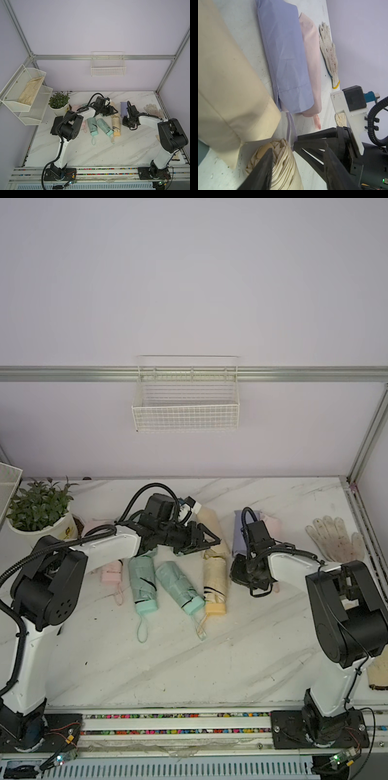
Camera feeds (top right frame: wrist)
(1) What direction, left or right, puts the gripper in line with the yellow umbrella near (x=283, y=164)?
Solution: left
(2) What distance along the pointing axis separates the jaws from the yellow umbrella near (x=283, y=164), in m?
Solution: 0.022
